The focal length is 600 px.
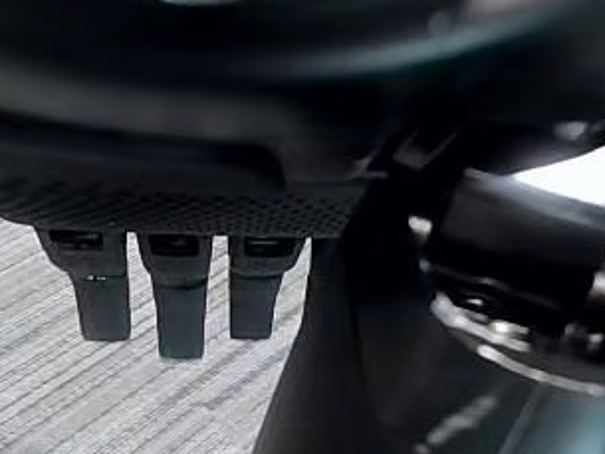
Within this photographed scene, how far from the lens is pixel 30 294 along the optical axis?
56.0cm

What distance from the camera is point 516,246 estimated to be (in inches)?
2.50

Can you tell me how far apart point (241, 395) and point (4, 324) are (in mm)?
239

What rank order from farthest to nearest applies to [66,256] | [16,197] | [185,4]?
[66,256], [16,197], [185,4]

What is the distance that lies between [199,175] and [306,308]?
20mm

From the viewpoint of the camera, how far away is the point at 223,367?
0.60m

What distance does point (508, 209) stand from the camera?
0.06m

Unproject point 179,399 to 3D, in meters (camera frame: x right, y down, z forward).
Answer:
(-0.121, 0.169, 0.569)

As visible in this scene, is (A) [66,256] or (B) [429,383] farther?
(A) [66,256]

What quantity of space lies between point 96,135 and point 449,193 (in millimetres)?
35

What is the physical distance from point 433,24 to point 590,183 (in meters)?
0.03

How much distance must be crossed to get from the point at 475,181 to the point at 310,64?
2.1 centimetres

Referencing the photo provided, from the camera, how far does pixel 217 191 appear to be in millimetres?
72

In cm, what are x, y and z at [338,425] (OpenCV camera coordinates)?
(0.4, 2.1, 6.3)

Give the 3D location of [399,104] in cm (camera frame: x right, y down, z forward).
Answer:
(0.9, -1.1, 5.9)

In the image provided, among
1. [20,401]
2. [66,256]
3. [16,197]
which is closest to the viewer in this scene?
[16,197]

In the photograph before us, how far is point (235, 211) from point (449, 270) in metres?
0.03

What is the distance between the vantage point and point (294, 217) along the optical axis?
0.08 metres

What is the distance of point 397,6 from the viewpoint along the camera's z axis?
0.05m

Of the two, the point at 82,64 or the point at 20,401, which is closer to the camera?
the point at 82,64

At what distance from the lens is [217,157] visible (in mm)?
64

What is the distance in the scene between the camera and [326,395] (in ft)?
0.21
